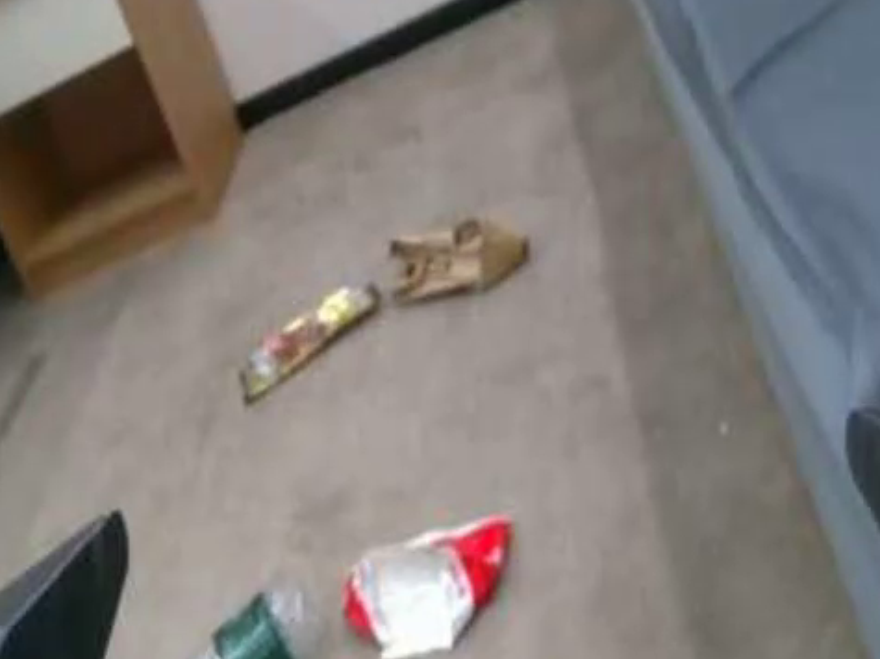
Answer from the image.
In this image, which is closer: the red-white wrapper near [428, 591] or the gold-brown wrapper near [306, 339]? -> red-white wrapper
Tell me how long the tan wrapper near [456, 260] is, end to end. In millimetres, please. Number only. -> 173
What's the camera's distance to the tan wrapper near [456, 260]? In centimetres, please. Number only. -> 114.7
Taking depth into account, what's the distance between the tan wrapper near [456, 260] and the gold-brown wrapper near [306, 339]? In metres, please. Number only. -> 0.218
